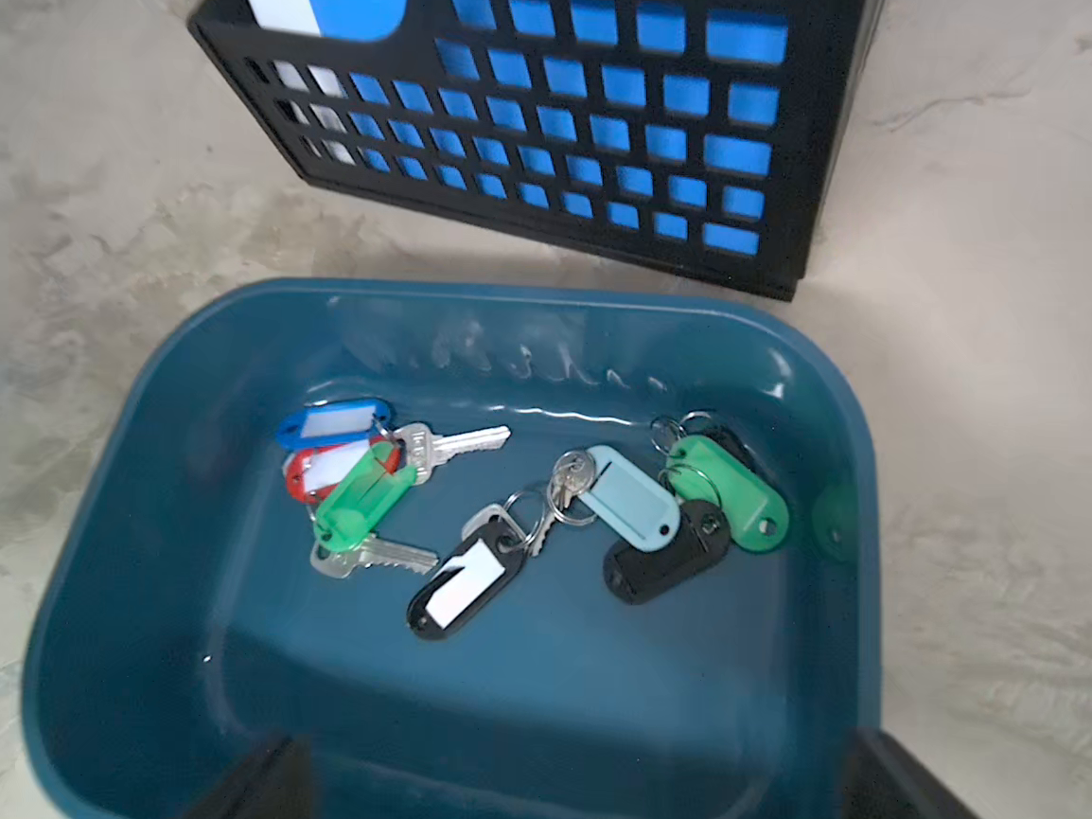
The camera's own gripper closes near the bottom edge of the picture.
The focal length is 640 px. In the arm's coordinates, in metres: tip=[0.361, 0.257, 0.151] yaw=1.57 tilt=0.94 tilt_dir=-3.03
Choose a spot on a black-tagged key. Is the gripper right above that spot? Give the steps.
Black-tagged key: pixel (637, 575)
Going straight down, the gripper lands at: (642, 766)
Offset right in the picture ≈ 0.001 m
Offset up in the picture ≈ 0.058 m
Picture right, in the arm's axes = (cos(yaw), sin(yaw)) = (cos(1.57), sin(1.57)) = (0.001, 1.000)
Picture up, in the arm's axes = (-sin(yaw), cos(yaw)) = (-1.000, 0.001)
Move = offset right * picture right + offset up * picture up = 0.001 * (0.001, 1.000) + 0.058 * (-1.000, 0.001) = (-0.058, 0.001) m
Target = tip + move = (0.361, 0.257) + (-0.058, 0.001) = (0.303, 0.258) m
Distance to move = sqrt((-0.058)^2 + 0.001^2) = 0.058 m
Lined up (within 0.02 m)? 0.058 >= 0.02, so no
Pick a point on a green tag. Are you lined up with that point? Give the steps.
Green tag: pixel (707, 476)
Going straight down, the gripper lands at: (642, 766)
Offset right in the picture ≈ 0.029 m
Offset up in the picture ≈ 0.088 m
Picture right, in the arm's axes = (cos(yaw), sin(yaw)) = (cos(1.57), sin(1.57)) = (0.001, 1.000)
Picture up, in the arm's axes = (-sin(yaw), cos(yaw)) = (-1.000, 0.001)
Move = offset right * picture right + offset up * picture up = 0.029 * (0.001, 1.000) + 0.088 * (-1.000, 0.001) = (-0.088, 0.029) m
Target = tip + move = (0.361, 0.257) + (-0.088, 0.029) = (0.273, 0.286) m
Distance to move = sqrt((-0.088)^2 + 0.029^2) = 0.093 m
Lined up (within 0.02 m)? 0.093 >= 0.02, so no
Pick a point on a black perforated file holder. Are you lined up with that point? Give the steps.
Black perforated file holder: pixel (599, 97)
Going straight down, the gripper lands at: (642, 766)
Offset right in the picture ≈ 0.001 m
Offset up in the picture ≈ 0.187 m
Picture right, in the arm's axes = (cos(yaw), sin(yaw)) = (cos(1.57), sin(1.57)) = (0.001, 1.000)
Picture up, in the arm's axes = (-sin(yaw), cos(yaw)) = (-1.000, 0.001)
Move = offset right * picture right + offset up * picture up = 0.001 * (0.001, 1.000) + 0.187 * (-1.000, 0.001) = (-0.187, 0.001) m
Target = tip + move = (0.361, 0.257) + (-0.187, 0.001) = (0.174, 0.258) m
Distance to move = sqrt((-0.187)^2 + 0.001^2) = 0.187 m
Lined up (within 0.02 m)? 0.187 >= 0.02, so no
